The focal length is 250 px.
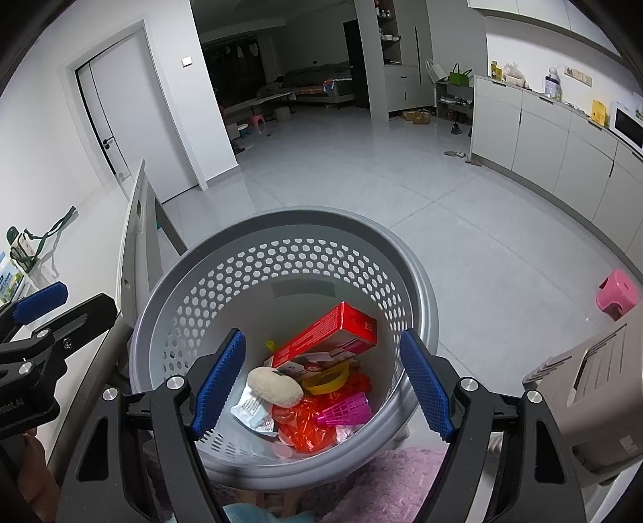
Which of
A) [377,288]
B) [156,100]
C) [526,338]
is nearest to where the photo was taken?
[377,288]

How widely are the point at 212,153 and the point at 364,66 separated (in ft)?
9.343

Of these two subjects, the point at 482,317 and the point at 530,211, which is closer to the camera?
the point at 482,317

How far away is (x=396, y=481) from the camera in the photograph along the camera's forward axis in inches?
8.91

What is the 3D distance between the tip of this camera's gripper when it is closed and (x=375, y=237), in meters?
0.122

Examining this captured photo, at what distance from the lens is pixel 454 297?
97.2cm

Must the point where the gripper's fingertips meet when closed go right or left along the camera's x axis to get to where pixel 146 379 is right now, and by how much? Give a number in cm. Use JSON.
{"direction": "left", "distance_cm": 14.8}

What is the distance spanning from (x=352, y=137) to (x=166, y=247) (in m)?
2.186

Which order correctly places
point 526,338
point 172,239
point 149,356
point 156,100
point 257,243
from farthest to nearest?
point 156,100 → point 172,239 → point 526,338 → point 257,243 → point 149,356

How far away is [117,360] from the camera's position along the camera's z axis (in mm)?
167

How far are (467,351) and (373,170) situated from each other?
5.009ft

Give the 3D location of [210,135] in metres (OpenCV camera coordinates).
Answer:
(-1.048, -1.299, 1.885)

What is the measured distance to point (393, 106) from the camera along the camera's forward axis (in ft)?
9.026

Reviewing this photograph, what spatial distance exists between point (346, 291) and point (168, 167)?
8.605 feet

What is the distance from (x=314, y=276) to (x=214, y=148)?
2311 millimetres

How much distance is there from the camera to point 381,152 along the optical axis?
6.777ft

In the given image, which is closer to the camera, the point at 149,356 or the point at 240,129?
the point at 149,356

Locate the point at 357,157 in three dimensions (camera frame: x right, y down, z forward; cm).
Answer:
(31.5, -105.5, 204.5)

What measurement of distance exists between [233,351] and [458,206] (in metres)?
1.645

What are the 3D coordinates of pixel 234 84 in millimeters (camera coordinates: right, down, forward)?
(-2294, -4950, 4727)

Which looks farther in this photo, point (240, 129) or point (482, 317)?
point (240, 129)

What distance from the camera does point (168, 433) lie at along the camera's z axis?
0.048 m

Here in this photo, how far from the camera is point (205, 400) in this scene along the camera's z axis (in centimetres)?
6.7

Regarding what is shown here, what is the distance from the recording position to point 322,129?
2836mm

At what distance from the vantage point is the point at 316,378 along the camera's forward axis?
328 millimetres

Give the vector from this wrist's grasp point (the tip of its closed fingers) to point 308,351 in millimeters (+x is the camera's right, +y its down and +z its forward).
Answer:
(-17, 54, 152)

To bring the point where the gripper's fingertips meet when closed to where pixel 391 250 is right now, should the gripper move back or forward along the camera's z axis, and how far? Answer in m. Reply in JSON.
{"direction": "forward", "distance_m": 0.073}
